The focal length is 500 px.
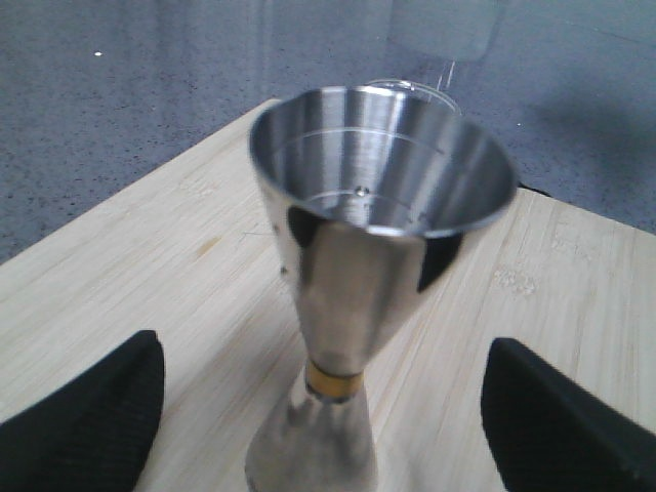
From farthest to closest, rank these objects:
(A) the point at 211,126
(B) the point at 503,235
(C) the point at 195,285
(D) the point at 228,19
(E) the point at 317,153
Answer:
(D) the point at 228,19, (A) the point at 211,126, (B) the point at 503,235, (C) the point at 195,285, (E) the point at 317,153

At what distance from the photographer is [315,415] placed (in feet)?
0.428

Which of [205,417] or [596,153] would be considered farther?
[596,153]

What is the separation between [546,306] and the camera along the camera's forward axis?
22.9 cm

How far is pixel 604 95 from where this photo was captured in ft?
1.581

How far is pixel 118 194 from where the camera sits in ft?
0.815

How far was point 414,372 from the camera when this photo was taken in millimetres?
192

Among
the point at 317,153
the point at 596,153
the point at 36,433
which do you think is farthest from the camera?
the point at 596,153

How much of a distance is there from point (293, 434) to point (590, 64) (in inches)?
21.75

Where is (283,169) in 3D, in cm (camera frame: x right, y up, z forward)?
(-0.9, 1.1, 10.0)

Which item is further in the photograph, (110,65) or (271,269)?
(110,65)

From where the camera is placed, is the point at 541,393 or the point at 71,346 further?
the point at 71,346

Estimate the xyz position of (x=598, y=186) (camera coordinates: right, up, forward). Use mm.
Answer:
(185, 27, 351)

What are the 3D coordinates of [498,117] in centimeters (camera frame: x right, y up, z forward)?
(13.9, 8.8, 41.5)

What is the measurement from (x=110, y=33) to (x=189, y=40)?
0.215 ft

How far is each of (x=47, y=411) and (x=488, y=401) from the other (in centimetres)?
8.4

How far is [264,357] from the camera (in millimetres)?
189

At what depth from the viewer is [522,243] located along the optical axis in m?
0.262

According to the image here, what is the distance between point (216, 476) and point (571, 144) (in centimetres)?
35.6

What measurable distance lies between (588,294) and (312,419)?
6.54 inches

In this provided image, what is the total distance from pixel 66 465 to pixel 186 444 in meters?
0.095

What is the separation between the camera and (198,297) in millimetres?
206

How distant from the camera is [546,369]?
0.095m
